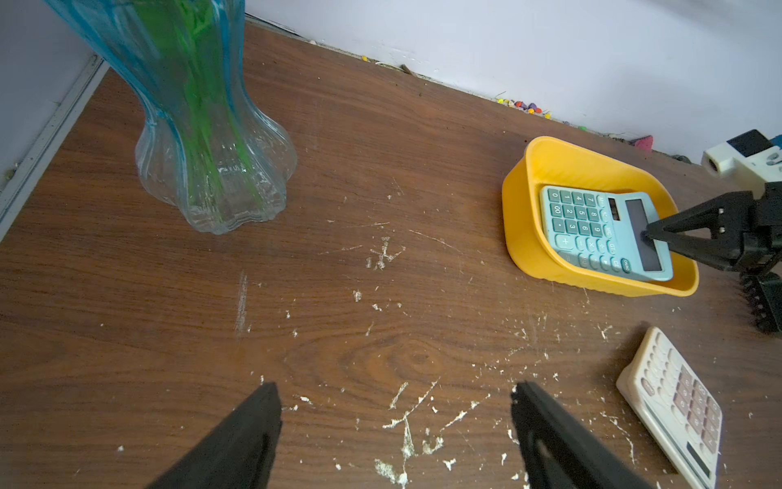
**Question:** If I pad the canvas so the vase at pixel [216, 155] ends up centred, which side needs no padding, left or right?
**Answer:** right

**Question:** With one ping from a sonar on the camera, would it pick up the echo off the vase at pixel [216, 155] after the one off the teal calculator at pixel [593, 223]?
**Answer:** no

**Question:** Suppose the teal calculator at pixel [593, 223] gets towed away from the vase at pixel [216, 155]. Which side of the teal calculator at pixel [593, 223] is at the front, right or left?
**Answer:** right

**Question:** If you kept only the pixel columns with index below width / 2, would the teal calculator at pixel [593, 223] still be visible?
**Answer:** no

